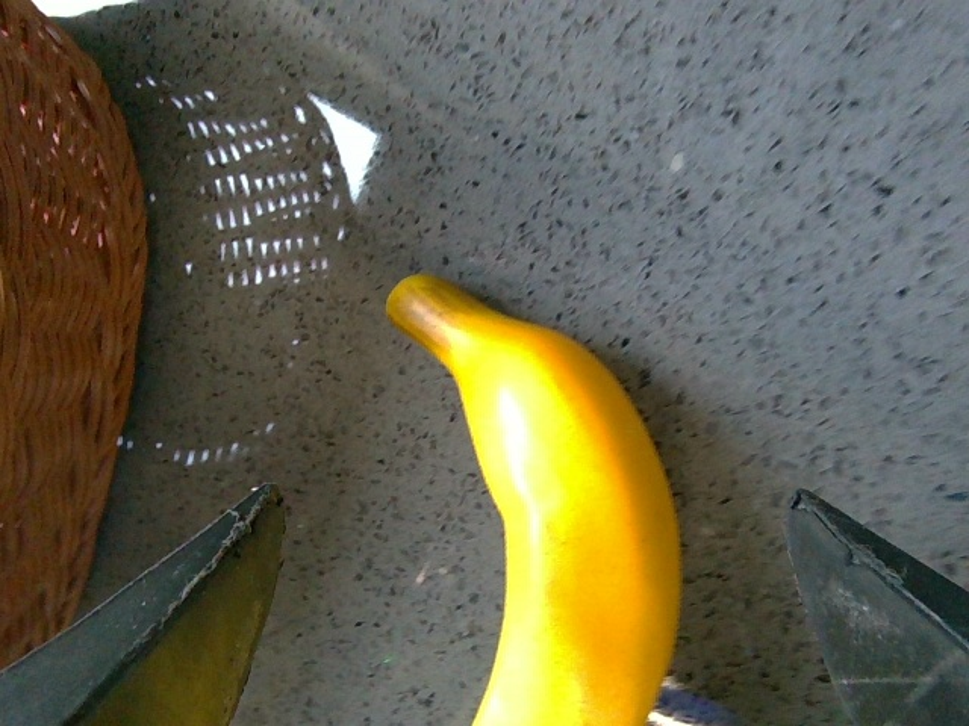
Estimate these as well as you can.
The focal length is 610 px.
Does hugging the right side of the frame give less or more clearance from the wicker basket @ (71, 204) than hugging the left side? -> more
Suppose a robot drags the wicker basket @ (71, 204) a little to the left. Relative to the image, is that away from the centre or toward the centre? -> away from the centre
